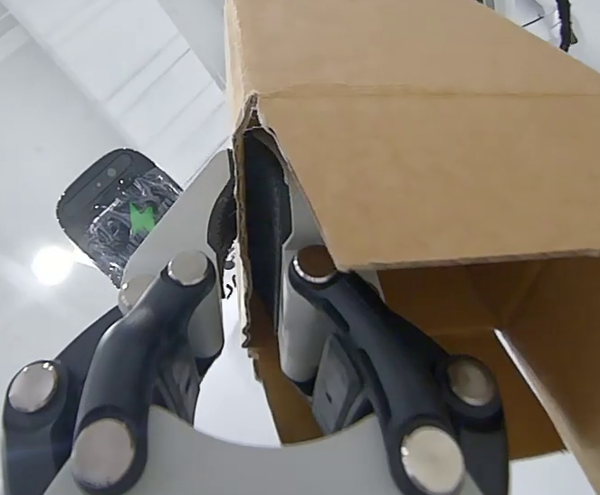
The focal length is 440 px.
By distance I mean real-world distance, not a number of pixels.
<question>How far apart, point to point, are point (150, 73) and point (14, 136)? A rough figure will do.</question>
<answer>1.4m</answer>
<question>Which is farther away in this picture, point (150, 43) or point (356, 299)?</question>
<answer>point (150, 43)</answer>
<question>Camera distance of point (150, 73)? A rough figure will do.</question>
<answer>4.1m</answer>
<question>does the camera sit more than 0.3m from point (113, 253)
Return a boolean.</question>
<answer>true</answer>
